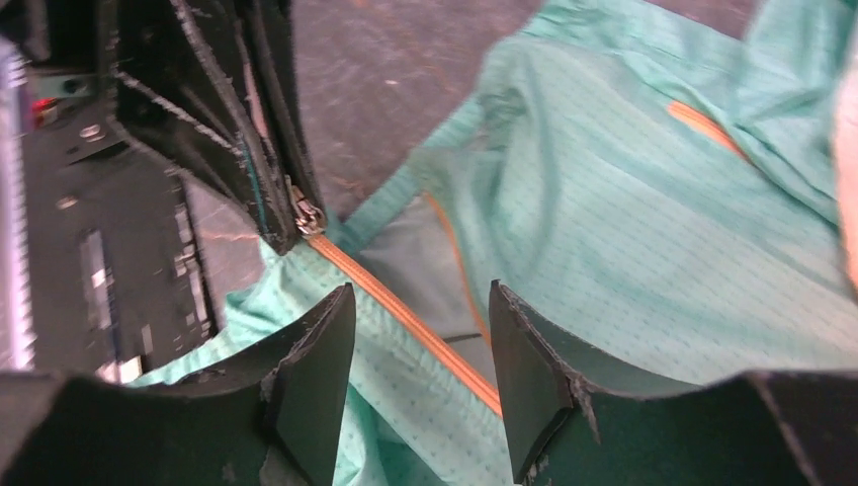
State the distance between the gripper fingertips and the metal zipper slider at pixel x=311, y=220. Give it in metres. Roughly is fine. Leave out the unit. 0.05
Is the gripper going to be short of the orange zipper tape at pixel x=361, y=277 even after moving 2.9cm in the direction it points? No
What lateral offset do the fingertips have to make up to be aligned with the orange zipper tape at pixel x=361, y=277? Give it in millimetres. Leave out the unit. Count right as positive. -23
